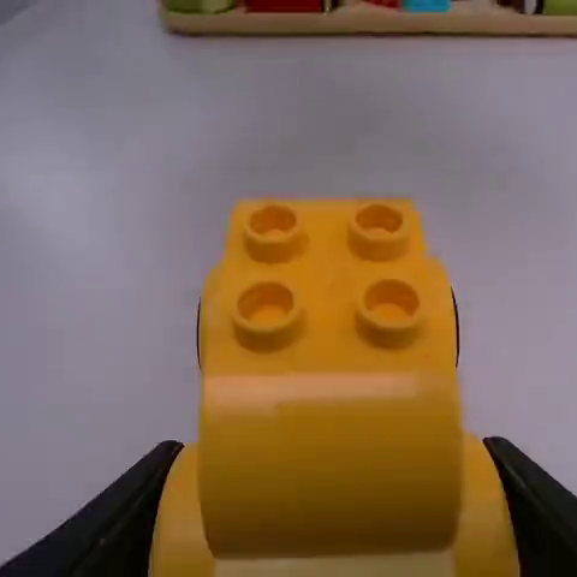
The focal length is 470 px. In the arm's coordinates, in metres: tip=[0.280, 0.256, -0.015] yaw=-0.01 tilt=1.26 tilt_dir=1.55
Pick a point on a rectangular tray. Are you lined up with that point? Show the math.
Rectangular tray: at (481, 18)
Going straight down, the gripper lands at: (340, 466)
Gap right in the picture ≈ 0.109 m
Gap up in the picture ≈ 0.353 m
Picture right, in the arm's axes = (cos(yaw), sin(yaw)) = (cos(-0.01), sin(-0.01)) = (1.000, -0.010)
Picture up, in the arm's axes = (-sin(yaw), cos(yaw)) = (0.010, 1.000)
Move = gap right * picture right + gap up * picture up = 0.109 * (1.000, -0.010) + 0.353 * (0.010, 1.000) = (0.113, 0.352) m
New position = tip + move = (0.280, 0.256) + (0.113, 0.352) = (0.393, 0.608) m
Distance to move = sqrt(0.113^2 + 0.352^2) = 0.370 m
Lined up (within 0.02 m)? 0.370 >= 0.02, so no
